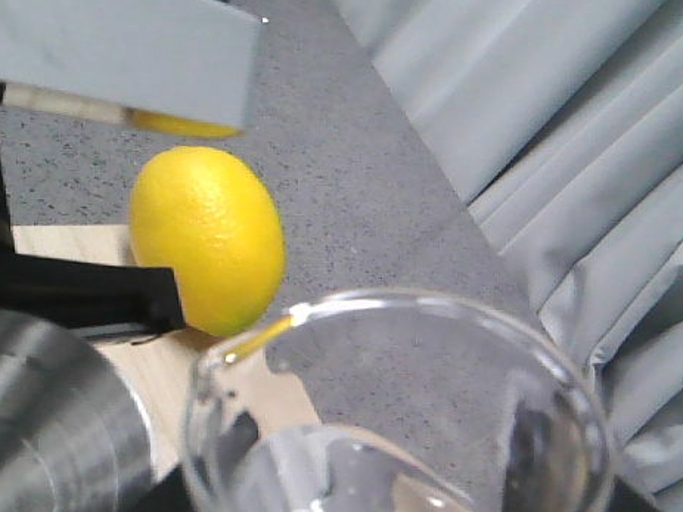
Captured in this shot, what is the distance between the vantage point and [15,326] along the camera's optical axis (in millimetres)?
121

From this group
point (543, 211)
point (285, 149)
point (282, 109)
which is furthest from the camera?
point (543, 211)

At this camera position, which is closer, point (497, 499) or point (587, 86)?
point (497, 499)

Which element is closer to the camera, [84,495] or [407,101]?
[84,495]

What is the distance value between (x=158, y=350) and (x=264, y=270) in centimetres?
6.2

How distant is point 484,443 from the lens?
0.107 meters

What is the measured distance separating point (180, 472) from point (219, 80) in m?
0.066

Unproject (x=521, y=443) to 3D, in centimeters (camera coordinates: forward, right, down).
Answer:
(9.2, 2.3, 2.4)

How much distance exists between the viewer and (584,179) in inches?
22.73

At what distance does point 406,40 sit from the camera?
730 millimetres

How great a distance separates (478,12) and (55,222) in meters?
0.473

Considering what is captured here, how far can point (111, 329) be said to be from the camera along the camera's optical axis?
0.186 m

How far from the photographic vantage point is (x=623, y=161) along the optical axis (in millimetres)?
557

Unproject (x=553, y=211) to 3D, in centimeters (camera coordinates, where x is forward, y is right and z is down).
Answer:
(60.0, 17.9, -3.7)

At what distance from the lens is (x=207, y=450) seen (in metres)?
0.091

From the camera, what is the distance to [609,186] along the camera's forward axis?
1.870 feet

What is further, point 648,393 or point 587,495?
point 648,393

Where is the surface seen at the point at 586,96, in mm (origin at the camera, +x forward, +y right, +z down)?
(617, 212, -138)

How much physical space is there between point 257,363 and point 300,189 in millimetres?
406

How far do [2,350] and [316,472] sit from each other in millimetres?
54

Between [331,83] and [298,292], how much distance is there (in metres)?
0.276

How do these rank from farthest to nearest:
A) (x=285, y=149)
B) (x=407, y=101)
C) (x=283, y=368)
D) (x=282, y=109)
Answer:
(x=407, y=101) → (x=282, y=109) → (x=285, y=149) → (x=283, y=368)

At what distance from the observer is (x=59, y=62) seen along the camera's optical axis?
0.337ft
